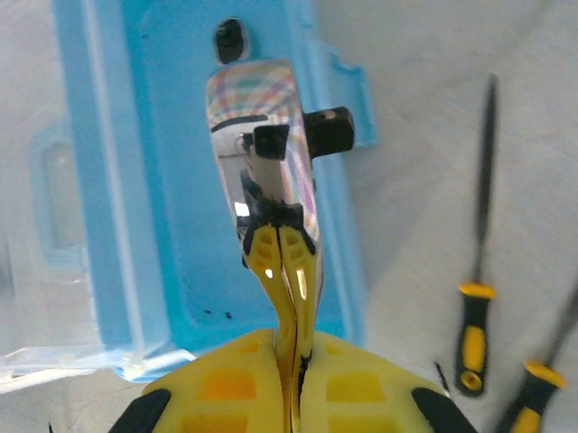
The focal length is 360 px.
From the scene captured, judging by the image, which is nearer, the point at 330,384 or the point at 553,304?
the point at 330,384

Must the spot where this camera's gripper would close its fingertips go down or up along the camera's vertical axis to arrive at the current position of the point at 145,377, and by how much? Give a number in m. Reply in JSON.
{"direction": "down", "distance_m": 0.043}

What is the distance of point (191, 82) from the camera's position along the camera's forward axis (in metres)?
0.260

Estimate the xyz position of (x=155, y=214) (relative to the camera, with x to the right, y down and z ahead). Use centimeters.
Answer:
(-9.6, -0.3, 26.4)

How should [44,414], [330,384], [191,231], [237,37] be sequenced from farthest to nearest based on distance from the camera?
[44,414] → [191,231] → [237,37] → [330,384]

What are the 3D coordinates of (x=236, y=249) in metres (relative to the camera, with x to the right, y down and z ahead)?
(-0.034, 0.022, 0.250)

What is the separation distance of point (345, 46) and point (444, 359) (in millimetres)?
198

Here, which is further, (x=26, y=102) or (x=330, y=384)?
(x=26, y=102)

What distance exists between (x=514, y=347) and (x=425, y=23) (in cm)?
19.0

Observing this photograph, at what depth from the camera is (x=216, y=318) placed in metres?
0.258

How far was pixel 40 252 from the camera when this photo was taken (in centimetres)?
33.0

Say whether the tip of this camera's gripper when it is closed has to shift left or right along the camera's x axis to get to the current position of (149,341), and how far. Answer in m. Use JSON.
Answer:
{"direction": "left", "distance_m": 0.067}

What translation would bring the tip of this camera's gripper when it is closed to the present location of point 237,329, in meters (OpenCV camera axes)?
(-0.035, 0.044, 0.159)

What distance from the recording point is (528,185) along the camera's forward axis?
0.615 feet

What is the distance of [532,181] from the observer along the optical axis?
187 mm

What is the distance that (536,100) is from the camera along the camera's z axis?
0.609 ft

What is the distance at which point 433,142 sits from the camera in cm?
20.4

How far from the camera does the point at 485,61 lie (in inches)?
7.64

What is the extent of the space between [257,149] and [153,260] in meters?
0.135

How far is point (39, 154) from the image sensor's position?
1.052 ft

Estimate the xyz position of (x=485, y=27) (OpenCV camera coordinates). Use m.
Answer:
(0.111, -0.105, 0.194)

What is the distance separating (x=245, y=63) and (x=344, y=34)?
0.583 ft

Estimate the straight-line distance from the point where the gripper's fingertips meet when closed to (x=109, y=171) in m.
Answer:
0.125

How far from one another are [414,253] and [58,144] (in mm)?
308

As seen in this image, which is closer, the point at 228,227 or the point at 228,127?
the point at 228,127

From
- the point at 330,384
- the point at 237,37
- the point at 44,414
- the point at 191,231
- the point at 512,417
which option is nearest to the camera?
the point at 330,384
